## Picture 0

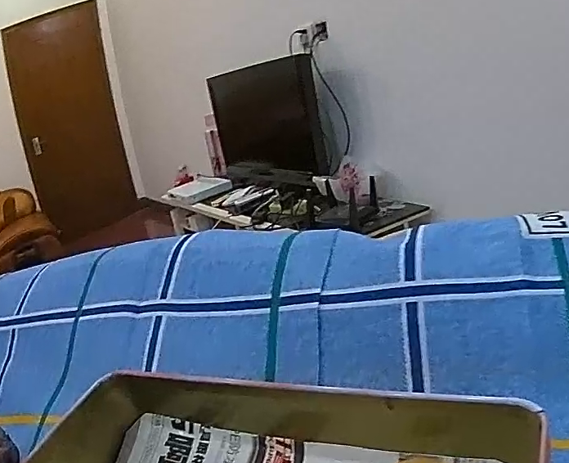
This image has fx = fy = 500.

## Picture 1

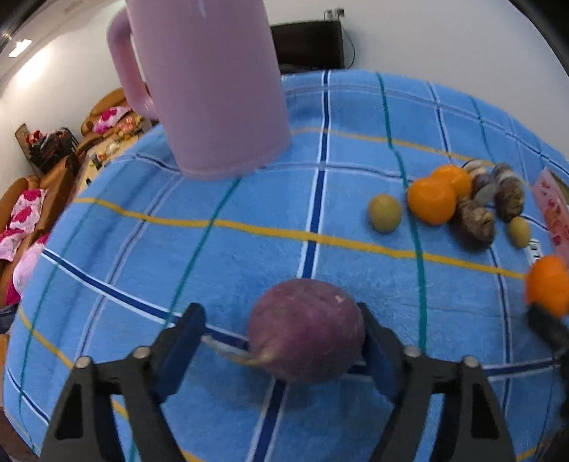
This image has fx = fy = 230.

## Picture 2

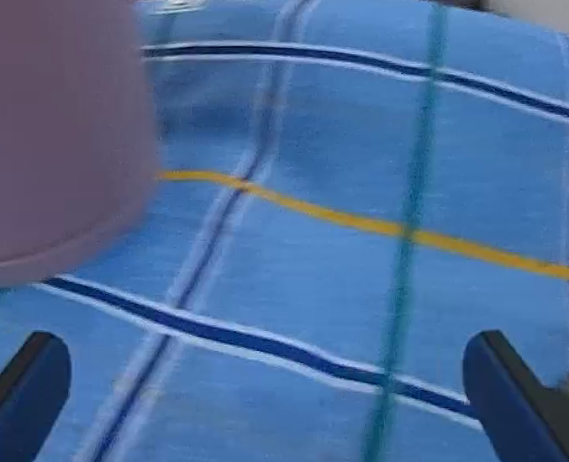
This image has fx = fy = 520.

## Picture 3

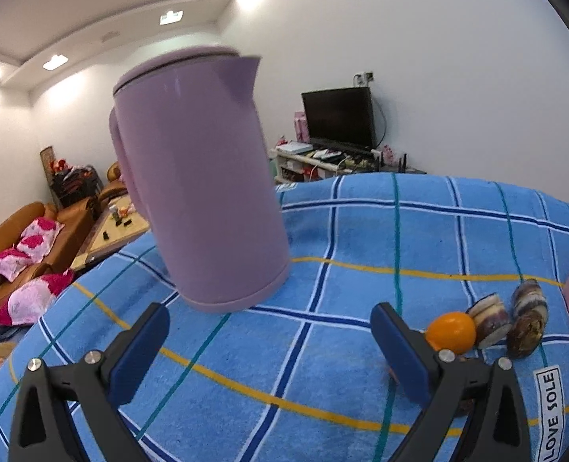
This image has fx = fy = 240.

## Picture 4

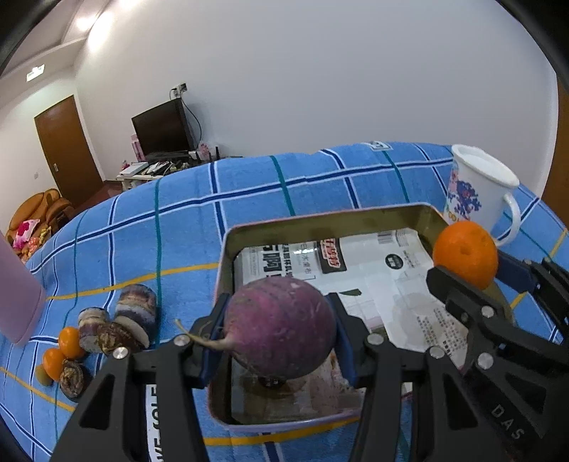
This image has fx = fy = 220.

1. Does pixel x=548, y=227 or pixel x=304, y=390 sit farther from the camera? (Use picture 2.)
pixel x=548, y=227
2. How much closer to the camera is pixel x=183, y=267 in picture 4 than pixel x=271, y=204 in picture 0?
160.8 cm
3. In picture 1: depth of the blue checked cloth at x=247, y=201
approximately 18.5 cm
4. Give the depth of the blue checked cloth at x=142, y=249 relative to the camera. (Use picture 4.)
approximately 22.0 cm
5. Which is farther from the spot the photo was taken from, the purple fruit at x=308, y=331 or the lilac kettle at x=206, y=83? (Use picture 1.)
the lilac kettle
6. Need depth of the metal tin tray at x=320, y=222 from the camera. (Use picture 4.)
approximately 18.8 cm
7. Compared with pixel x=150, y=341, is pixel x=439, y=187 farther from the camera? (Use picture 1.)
yep
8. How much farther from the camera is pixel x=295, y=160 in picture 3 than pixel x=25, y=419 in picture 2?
203.2 cm
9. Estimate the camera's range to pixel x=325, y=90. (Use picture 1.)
approximately 25.8 cm
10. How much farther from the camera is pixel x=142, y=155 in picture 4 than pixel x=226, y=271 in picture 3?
160.2 cm
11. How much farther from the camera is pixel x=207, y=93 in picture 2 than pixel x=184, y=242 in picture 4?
4.0 cm
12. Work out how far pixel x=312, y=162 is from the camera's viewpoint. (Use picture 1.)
approximately 20.8 cm
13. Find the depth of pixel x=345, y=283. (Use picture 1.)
approximately 13.0 cm
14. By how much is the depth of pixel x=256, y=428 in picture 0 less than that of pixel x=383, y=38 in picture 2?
3.5 cm
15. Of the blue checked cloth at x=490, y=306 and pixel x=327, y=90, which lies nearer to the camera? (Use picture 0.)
the blue checked cloth at x=490, y=306
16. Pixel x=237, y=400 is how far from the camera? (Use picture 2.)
approximately 15.7 cm
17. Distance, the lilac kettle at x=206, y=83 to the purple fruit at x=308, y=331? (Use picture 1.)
approximately 18.5 cm
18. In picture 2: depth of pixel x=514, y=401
approximately 9.0 cm
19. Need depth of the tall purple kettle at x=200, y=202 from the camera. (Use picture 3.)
approximately 17.5 cm
